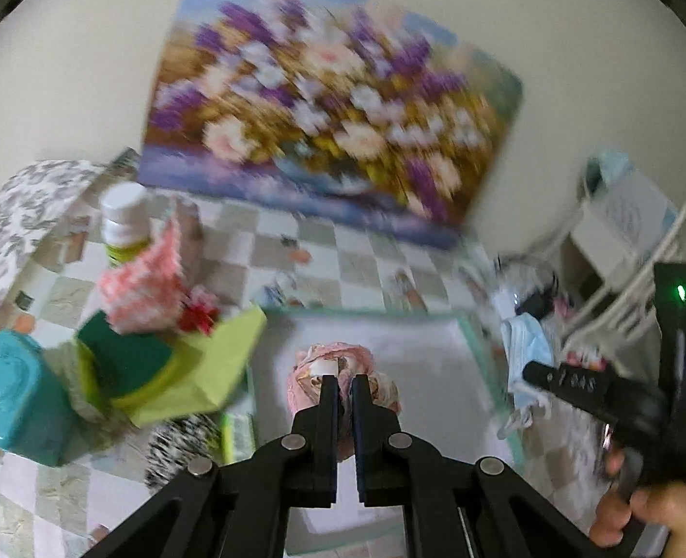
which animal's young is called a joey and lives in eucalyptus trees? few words The koala
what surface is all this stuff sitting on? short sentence It's on a table with a checkered, printed tablecloth.
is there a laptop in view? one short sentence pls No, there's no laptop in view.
Give me the depth of pixel column 117, row 436. Reply in plain English. Looking through the camera, pixel column 117, row 436 is about 6.7 inches away.
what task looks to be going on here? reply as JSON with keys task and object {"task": "picking up or placing an item with a gripper", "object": "bunched pink patterned cloth"}
